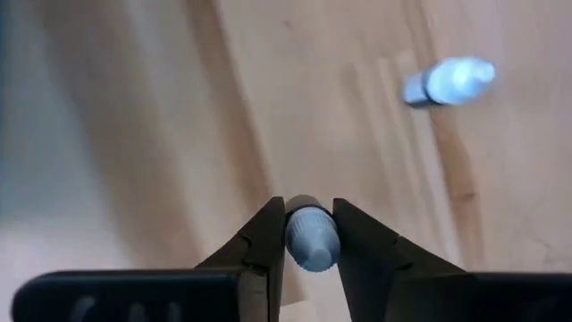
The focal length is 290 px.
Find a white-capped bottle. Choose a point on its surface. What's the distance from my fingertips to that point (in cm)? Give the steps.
Where the fingertips would meet: at (314, 214), depth ≈ 11.0 cm
White-capped bottle: at (456, 81), depth ≈ 10.8 cm
Forward = object depth − fingertip depth = 10.8 − 11.0 = -0.2 cm
Right of the fingertips ≈ 5.3 cm
Down from the fingertips ≈ -5.0 cm
Straight-line distance = √(forward² + right² + down²) = √((-0.2)² + 5.3² + (-5.0)²) = 7.3 cm
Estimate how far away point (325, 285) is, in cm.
15.4
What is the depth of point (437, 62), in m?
0.145
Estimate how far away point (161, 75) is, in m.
0.143
